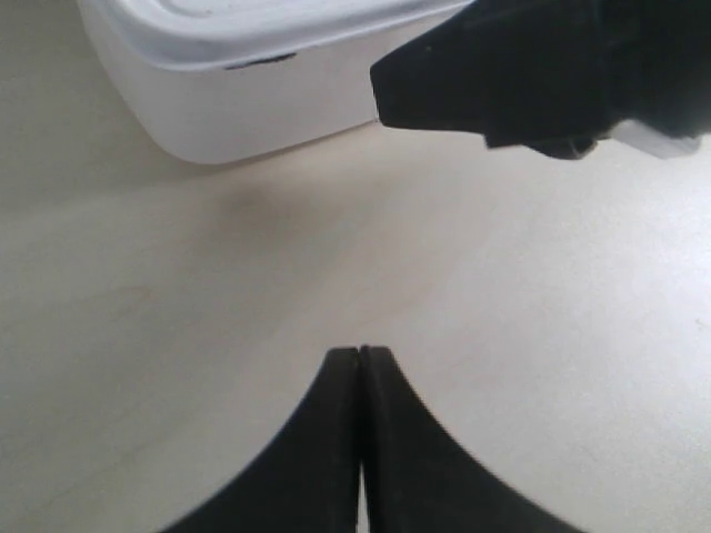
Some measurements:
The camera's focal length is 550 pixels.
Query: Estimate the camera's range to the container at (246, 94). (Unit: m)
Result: ~0.168 metres
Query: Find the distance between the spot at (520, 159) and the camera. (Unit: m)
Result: ~0.240 metres
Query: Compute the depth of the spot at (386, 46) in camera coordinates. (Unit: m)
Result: ~0.184 metres
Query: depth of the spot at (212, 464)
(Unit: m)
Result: ~0.154 metres
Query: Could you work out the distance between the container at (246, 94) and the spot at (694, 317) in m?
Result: ~0.187 metres
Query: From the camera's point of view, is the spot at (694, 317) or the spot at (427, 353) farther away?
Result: the spot at (694, 317)
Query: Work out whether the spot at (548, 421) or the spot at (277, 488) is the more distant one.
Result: the spot at (548, 421)
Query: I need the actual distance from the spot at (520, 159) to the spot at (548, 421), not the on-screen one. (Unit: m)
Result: ~0.112 metres
